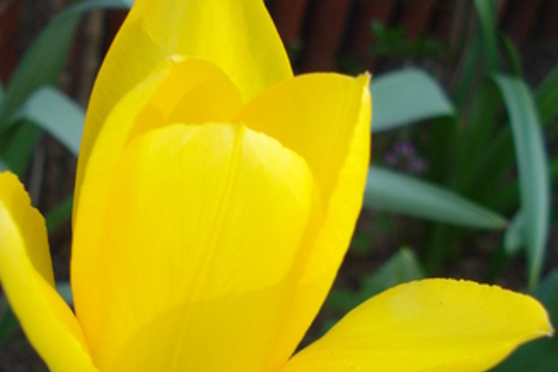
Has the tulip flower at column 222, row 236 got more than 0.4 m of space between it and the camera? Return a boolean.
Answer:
False
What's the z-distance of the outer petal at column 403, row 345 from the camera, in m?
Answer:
0.188 m
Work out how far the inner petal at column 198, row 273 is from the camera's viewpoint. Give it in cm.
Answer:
18.3 cm
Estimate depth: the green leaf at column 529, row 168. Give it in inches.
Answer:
17.1 in
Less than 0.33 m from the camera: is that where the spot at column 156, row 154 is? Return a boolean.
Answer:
True
